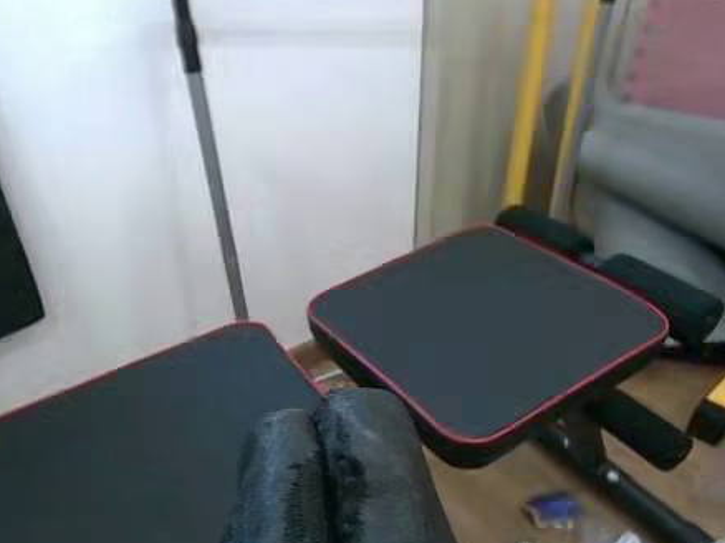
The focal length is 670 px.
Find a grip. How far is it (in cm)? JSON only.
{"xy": [619, 414], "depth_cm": 90.2}
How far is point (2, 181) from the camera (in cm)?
88.1
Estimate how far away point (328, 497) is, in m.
0.079
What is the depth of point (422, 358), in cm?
69.2
